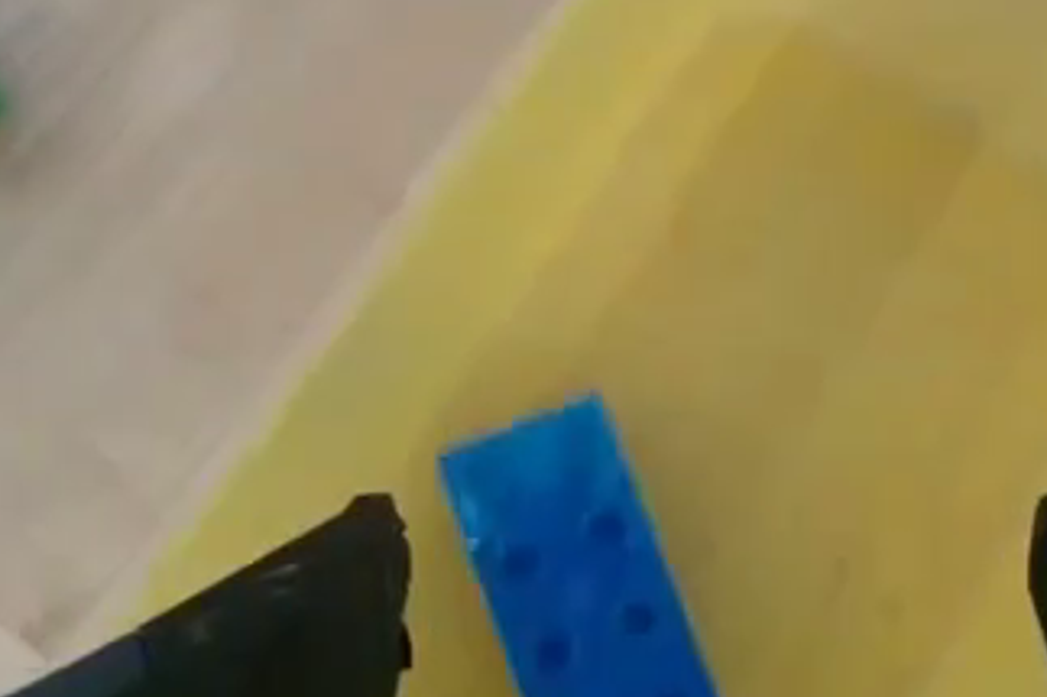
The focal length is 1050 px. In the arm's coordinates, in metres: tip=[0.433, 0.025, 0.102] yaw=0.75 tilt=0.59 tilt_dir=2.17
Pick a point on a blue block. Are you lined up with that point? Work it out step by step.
Blue block: at (555, 520)
Going straight down, the gripper lands at: (637, 589)
Offset right in the image ≈ -0.015 m
Offset up in the image ≈ 0.012 m
Image right, in the arm's axes = (cos(yaw), sin(yaw)) = (cos(0.75), sin(0.75)) = (0.732, 0.682)
Image up, in the arm's axes = (-sin(yaw), cos(yaw)) = (-0.682, 0.732)
Move = offset right * image right + offset up * image up = -0.015 * (0.732, 0.682) + 0.012 * (-0.682, 0.732) = (-0.019, -0.001) m
Goal = tip + move = (0.433, 0.025) + (-0.019, -0.001) = (0.414, 0.024) m
Distance to move = sqrt((-0.019)^2 + (-0.001)^2) = 0.019 m
Lined up (within 0.02 m)? 0.019 < 0.02, so yes
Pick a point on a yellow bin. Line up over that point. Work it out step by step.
Yellow bin: at (928, 192)
Going straight down, the gripper lands at: (637, 589)
Offset right in the image ≈ 0.065 m
Offset up in the image ≈ 0.084 m
Image right, in the arm's axes = (cos(yaw), sin(yaw)) = (cos(0.75), sin(0.75)) = (0.732, 0.682)
Image up, in the arm's axes = (-sin(yaw), cos(yaw)) = (-0.682, 0.732)
Move = offset right * image right + offset up * image up = 0.065 * (0.732, 0.682) + 0.084 * (-0.682, 0.732) = (-0.010, 0.106) m
Goal = tip + move = (0.433, 0.025) + (-0.010, 0.106) = (0.423, 0.131) m
Distance to move = sqrt((-0.010)^2 + 0.106^2) = 0.106 m
Already lined up (within 0.02 m)? 0.106 >= 0.02, so no
